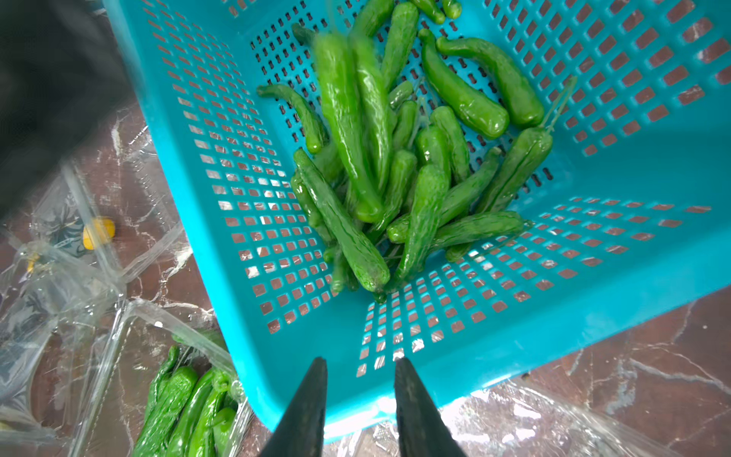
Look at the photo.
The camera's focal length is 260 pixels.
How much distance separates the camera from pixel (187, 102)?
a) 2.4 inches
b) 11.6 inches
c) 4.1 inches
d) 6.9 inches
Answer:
d
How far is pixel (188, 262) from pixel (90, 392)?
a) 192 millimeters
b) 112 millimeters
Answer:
a
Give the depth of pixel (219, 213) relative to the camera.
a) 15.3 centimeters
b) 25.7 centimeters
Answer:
a
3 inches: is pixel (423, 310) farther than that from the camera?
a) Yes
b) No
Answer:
a
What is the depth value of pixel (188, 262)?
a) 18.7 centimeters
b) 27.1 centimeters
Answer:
b
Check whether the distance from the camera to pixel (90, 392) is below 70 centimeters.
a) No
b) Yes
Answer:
b
